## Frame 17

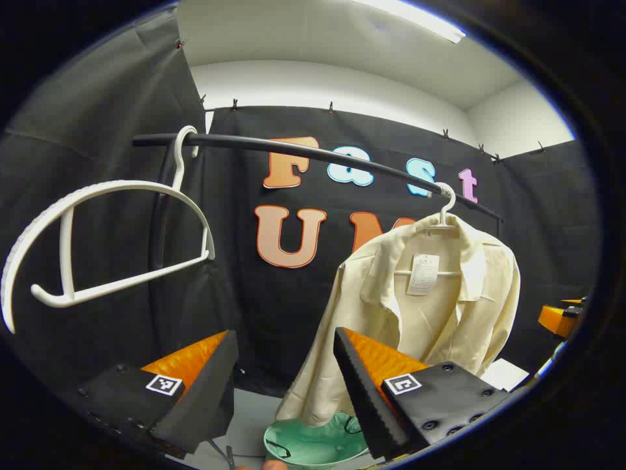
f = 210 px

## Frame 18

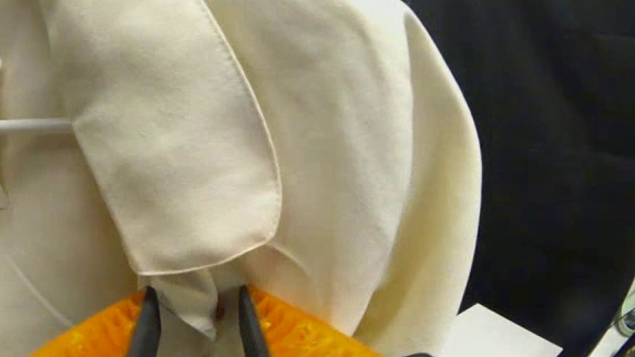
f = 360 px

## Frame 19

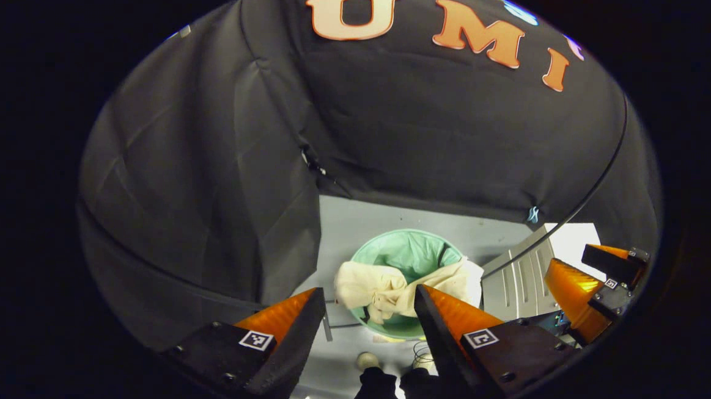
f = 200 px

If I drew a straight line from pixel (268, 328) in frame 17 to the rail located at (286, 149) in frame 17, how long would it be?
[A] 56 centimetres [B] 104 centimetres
B
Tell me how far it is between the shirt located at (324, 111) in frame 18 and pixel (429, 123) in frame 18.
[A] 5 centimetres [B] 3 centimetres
A
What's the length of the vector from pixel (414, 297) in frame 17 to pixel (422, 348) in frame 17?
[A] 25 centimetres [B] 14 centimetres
B
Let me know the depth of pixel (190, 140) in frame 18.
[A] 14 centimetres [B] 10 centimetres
B
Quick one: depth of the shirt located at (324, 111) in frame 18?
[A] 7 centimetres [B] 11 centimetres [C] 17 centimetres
B
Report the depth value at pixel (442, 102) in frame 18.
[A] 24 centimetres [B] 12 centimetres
B
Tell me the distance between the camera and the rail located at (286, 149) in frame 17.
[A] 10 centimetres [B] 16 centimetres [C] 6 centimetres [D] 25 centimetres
D
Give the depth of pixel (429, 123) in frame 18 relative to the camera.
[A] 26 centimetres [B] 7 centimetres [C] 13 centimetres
C
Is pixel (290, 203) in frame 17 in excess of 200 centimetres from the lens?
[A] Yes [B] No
B
